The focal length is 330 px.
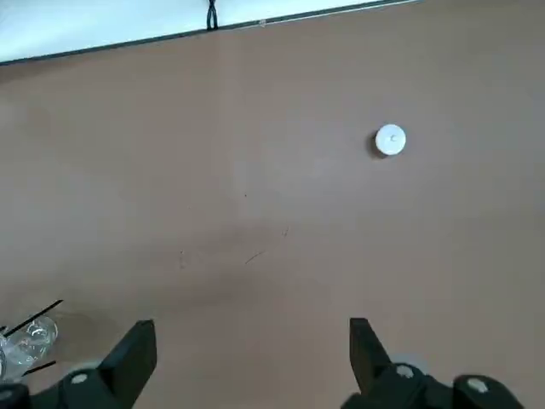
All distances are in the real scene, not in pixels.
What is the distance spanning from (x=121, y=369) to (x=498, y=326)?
70.5 cm

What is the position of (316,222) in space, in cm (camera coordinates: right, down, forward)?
(7.8, 3.1, 60.2)

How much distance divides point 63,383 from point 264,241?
0.510 meters

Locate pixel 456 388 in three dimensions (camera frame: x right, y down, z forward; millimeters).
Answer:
(53, 53, 95)

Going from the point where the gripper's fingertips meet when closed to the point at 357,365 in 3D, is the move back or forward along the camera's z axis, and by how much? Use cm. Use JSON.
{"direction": "back", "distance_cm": 3.1}

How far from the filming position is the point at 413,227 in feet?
1.976

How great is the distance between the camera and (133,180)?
60.0 centimetres

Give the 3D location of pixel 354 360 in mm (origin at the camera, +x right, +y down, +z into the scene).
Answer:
(32, 62, 131)

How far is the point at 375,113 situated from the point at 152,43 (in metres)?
0.424

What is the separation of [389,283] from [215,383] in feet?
1.226

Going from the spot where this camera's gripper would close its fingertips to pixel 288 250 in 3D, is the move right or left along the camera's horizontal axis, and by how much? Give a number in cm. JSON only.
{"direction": "right", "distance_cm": 3.5}

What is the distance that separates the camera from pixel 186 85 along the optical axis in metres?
0.596

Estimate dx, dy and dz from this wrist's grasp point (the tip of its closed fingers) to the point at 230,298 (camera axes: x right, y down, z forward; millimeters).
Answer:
(-71, 116, 450)

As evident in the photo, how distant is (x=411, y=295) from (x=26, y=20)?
2.841 ft

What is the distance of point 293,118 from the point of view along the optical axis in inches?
23.51

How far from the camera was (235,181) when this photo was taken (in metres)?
0.600

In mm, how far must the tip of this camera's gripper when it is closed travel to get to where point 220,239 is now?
456

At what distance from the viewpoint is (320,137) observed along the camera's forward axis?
1.961 ft

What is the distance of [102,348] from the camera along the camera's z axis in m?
0.609

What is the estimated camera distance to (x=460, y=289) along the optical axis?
60.5 centimetres

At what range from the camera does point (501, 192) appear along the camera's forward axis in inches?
23.62

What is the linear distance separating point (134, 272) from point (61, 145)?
0.877 feet
